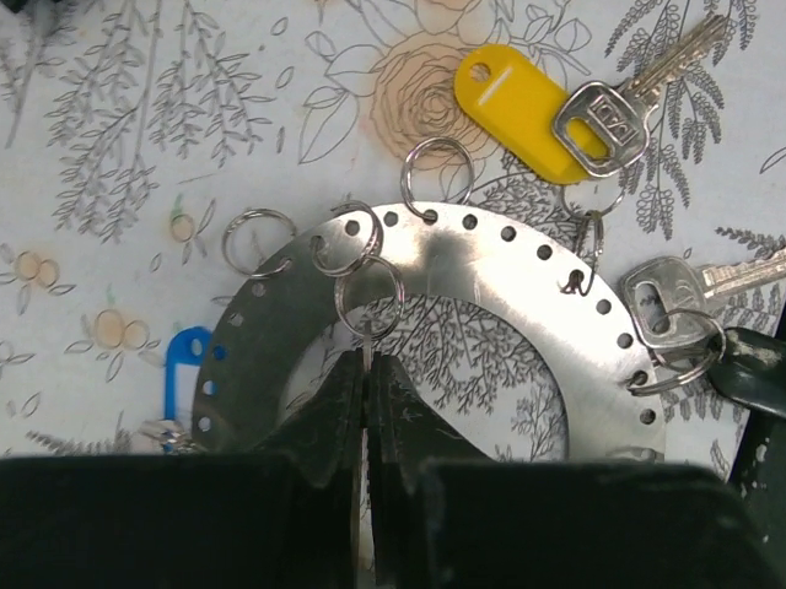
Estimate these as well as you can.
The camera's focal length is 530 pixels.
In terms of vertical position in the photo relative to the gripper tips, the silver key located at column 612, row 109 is further up.
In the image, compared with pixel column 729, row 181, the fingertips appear lower.
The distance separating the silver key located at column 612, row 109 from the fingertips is 99 mm.
